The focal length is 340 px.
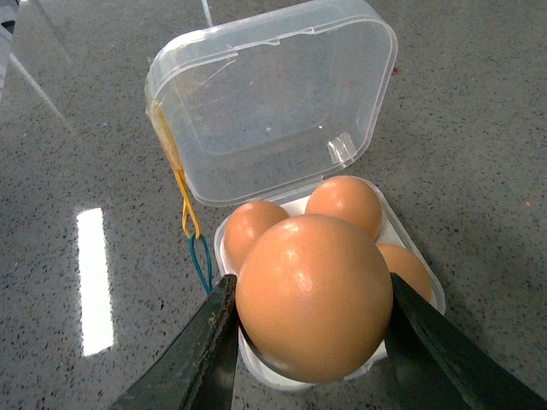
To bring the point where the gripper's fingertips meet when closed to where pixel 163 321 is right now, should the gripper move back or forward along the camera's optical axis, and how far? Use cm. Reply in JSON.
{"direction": "forward", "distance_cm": 9.7}

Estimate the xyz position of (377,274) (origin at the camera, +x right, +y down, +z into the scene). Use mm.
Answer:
(25, 16, 82)

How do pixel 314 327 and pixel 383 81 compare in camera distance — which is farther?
pixel 383 81

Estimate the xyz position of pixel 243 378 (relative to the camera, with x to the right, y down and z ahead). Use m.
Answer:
(-0.016, 0.088, 0.176)

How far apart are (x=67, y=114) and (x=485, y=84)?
0.385 m

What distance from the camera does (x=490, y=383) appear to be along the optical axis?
0.200 ft

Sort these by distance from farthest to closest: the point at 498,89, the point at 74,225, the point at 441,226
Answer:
the point at 498,89 → the point at 74,225 → the point at 441,226

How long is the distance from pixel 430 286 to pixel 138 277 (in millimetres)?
169

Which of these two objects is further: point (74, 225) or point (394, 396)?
point (74, 225)

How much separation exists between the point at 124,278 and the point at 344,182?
0.150m

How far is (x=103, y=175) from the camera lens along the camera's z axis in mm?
272

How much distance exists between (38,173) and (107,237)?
104 millimetres

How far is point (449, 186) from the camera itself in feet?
0.763

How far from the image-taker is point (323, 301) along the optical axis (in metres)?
0.075

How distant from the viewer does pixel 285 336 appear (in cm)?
7.6

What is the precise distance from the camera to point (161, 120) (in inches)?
4.96

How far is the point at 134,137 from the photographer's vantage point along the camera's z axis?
294mm

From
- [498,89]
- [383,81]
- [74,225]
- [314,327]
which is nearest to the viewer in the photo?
[314,327]

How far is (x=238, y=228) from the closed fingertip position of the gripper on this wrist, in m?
0.067

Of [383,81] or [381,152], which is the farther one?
[381,152]

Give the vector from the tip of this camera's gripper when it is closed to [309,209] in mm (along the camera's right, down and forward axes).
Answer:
(11, -22, 81)

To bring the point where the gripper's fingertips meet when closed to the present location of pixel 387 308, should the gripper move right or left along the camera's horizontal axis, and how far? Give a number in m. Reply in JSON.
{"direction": "right", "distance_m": 0.020}

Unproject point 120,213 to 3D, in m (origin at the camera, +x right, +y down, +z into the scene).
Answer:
(-0.112, 0.003, 0.248)

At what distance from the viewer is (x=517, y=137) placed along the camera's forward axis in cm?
25.1

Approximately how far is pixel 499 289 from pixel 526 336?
0.085 feet

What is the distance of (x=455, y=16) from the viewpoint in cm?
36.4

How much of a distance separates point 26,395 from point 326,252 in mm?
200
